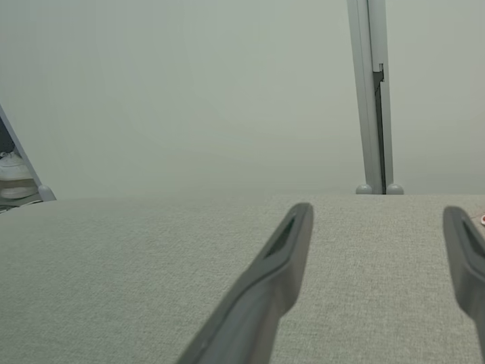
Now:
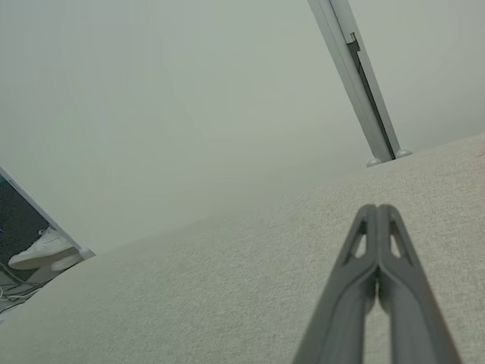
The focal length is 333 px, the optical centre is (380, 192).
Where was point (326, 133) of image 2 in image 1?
[328, 146]
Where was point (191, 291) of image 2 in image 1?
[155, 271]
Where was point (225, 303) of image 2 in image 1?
[189, 294]
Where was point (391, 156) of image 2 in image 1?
[383, 187]
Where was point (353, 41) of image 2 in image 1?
[380, 71]
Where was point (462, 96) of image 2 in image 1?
[465, 151]
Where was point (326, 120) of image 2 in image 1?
[332, 135]
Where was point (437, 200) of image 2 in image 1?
[424, 250]
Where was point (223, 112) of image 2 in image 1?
[234, 97]
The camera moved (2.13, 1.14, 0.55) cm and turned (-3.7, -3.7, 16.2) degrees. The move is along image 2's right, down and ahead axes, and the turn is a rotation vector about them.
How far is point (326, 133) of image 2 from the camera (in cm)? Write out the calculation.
Same point in image 1: (328, 146)
Lens distortion: small
Corrected for the turn = (328, 146) rotated by (3.7, 3.7, -16.2) degrees = (335, 138)
Disparity in x = 335 - 326 = 9 px, too small to triangulate
Estimated depth ≈ 74.0 cm
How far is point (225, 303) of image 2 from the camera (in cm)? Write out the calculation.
Same point in image 1: (189, 294)
Lens distortion: small
Corrected for the turn = (189, 294) rotated by (3.7, 3.7, -16.2) degrees = (251, 312)
Disparity in x = 251 - 225 = 26 px
Pixels from centre = 251 - 380 = -129 px
Depth = (focal length × move right - pixels from centre × move ahead) / disparity = (333 × 2.13 - (-129) × 0.55) / 26 = (709.29 - (-70.95)) / 26 = 780.24 / 26 = 30.0 cm
